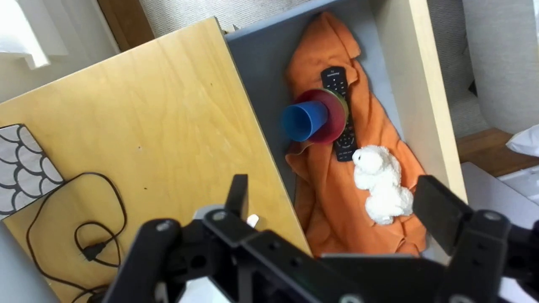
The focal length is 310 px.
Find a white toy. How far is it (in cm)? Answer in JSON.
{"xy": [377, 171], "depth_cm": 65.6}
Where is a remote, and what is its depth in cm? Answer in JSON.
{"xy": [334, 74], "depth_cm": 65.0}
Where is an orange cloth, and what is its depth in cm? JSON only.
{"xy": [341, 230], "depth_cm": 78.7}
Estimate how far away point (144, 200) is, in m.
0.531
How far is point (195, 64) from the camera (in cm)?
46.3
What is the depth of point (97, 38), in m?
1.056
